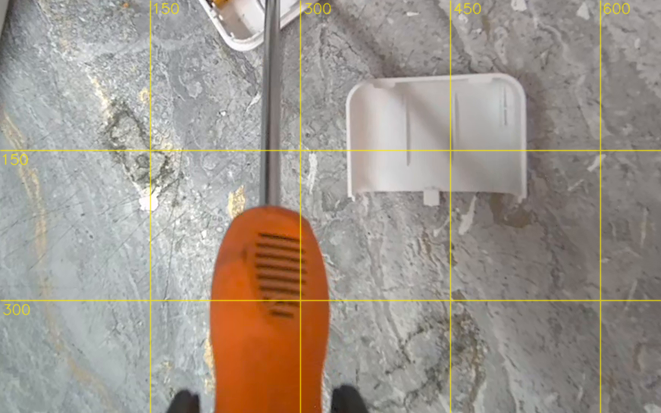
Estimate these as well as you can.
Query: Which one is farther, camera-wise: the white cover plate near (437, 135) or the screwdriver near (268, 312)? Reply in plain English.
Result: Of the white cover plate near (437, 135) and the screwdriver near (268, 312), the one sitting further away is the white cover plate.
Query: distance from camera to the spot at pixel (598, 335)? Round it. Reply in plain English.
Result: The camera sees the spot at pixel (598, 335) at a depth of 7 inches.
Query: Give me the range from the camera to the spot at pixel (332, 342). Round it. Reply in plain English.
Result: The spot at pixel (332, 342) has a depth from the camera of 8 inches.
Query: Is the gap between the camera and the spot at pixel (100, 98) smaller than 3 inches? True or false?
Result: False
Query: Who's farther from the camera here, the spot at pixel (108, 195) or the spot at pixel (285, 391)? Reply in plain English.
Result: Seen from the camera, of the spot at pixel (108, 195) and the spot at pixel (285, 391) the further one is the spot at pixel (108, 195).
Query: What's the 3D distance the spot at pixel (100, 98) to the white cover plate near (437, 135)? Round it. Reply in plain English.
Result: Measured in 3D, the distance from the spot at pixel (100, 98) to the white cover plate near (437, 135) is 5 inches.
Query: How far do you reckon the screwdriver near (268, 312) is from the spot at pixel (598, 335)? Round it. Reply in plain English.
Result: distance from the screwdriver near (268, 312) to the spot at pixel (598, 335) is roughly 5 inches
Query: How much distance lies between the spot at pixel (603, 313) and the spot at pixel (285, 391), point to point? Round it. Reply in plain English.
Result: Taking depth into account, the spot at pixel (603, 313) and the spot at pixel (285, 391) are 5 inches apart.
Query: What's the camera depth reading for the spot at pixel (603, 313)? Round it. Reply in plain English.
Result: The spot at pixel (603, 313) lies at roughly 7 inches from the camera.
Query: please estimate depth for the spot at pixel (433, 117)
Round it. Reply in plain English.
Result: The photo places the spot at pixel (433, 117) at a depth of 7 inches.
